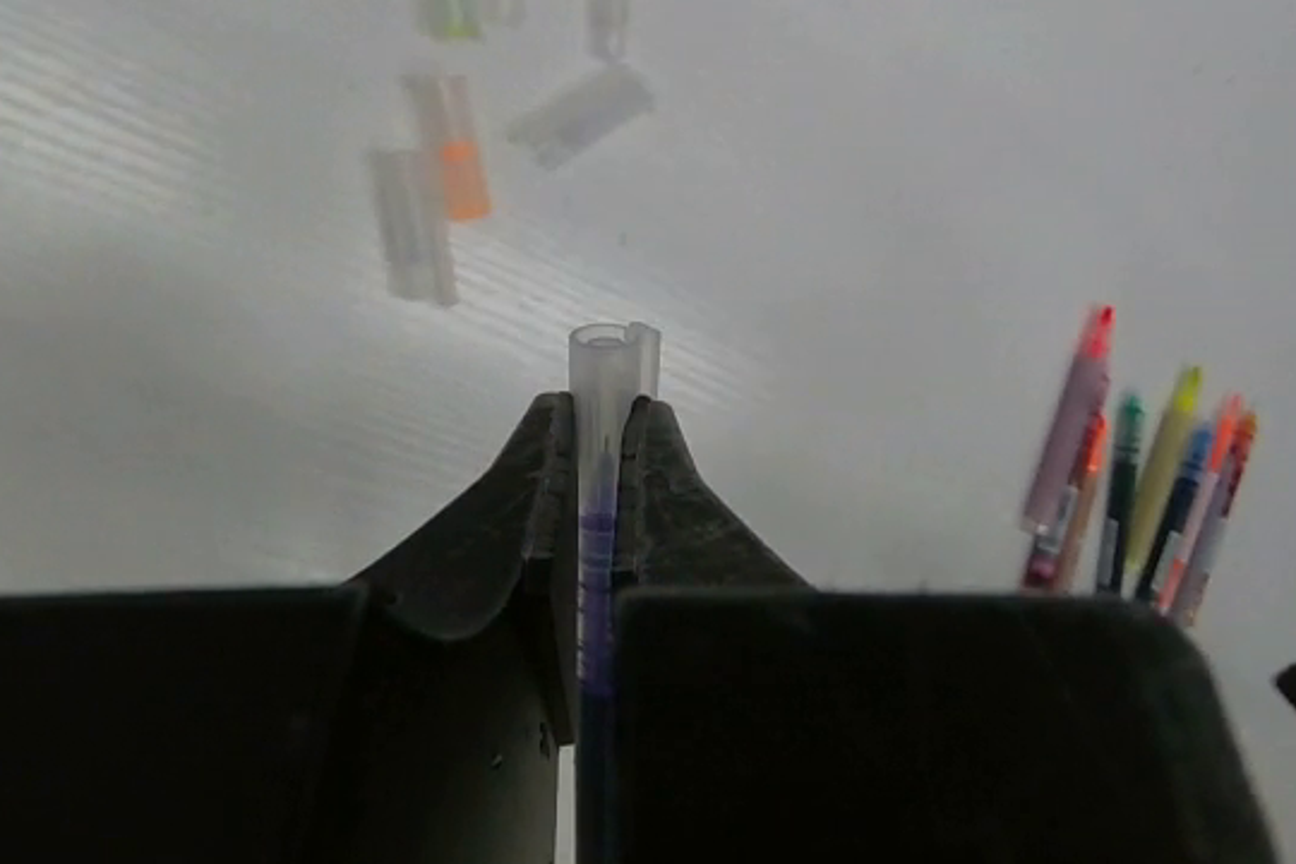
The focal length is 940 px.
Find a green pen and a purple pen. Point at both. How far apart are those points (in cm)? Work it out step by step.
Green pen: at (1129, 418), depth: about 43.1 cm
Purple pen: at (1086, 382), depth: about 40.8 cm
Difference in the image plane: about 3.6 cm
Depth difference = 43.1 - 40.8 = 2.3 cm
Total distance = sqrt(difference in the image plane^2 + depth difference^2) = sqrt(3.6^2 + 2.3^2) = 4.3 cm
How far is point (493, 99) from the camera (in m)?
0.265
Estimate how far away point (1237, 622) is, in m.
0.496
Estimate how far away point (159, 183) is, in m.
0.224
